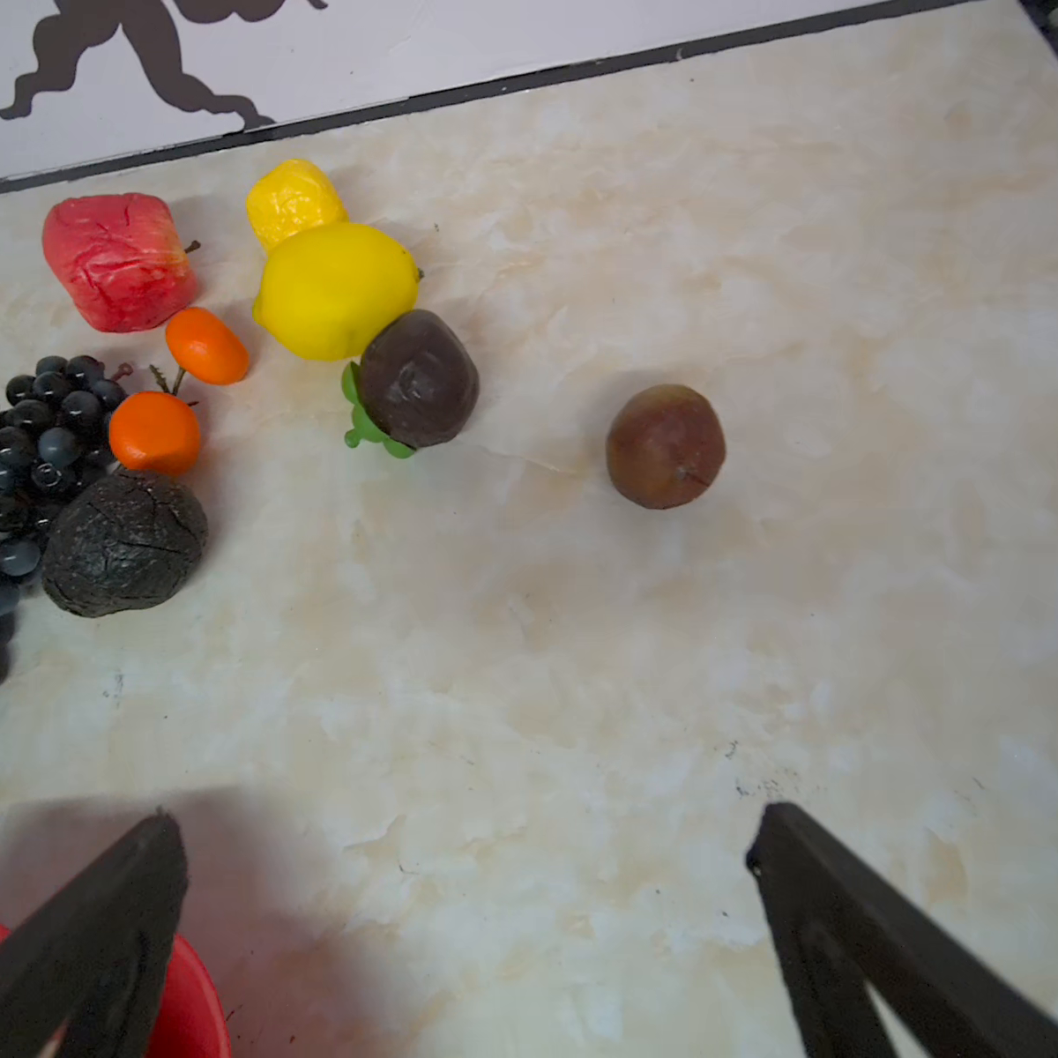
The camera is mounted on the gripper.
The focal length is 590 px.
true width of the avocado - 7.6 cm
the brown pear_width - 5.0 cm
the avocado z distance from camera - 25.8 cm
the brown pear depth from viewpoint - 24.7 cm
